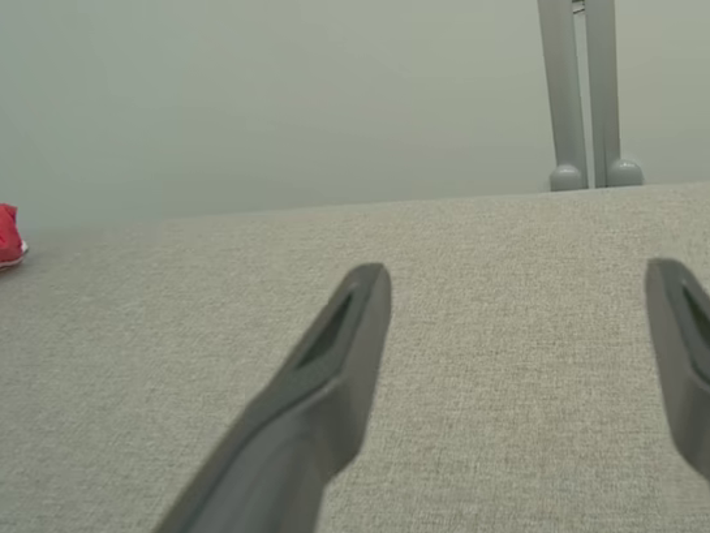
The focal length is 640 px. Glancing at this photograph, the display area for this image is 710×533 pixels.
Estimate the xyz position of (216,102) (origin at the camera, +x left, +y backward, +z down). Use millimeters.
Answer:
(164, -819, -200)

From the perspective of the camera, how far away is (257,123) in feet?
2.69

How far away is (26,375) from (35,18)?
0.60 meters

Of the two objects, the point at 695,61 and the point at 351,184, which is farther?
the point at 351,184

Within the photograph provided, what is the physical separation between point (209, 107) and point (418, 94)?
10.40 inches

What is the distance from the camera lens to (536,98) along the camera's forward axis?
69.1cm

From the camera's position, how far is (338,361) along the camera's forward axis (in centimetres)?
9.0

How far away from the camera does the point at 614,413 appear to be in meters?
0.25

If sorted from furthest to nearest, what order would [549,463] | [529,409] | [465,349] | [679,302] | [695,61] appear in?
[695,61] > [465,349] > [529,409] > [549,463] > [679,302]

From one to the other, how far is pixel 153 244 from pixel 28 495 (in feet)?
0.76

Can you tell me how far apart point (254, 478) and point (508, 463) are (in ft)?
0.64

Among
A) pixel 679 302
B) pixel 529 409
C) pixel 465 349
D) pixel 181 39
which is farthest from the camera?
pixel 181 39

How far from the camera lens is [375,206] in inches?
19.21

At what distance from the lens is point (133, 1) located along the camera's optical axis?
778 millimetres

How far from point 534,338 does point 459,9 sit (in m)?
0.48

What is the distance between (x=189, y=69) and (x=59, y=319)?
17.93 inches

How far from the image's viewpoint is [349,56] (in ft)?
2.41

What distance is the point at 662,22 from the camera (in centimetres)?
60.1

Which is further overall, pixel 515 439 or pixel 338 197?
pixel 338 197

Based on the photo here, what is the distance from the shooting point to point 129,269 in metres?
0.48

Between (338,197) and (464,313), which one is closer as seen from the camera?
(464,313)

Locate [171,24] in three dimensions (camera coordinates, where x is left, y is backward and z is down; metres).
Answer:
(0.207, -0.779, -0.280)

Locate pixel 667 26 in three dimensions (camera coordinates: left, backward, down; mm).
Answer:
(-318, -602, -248)
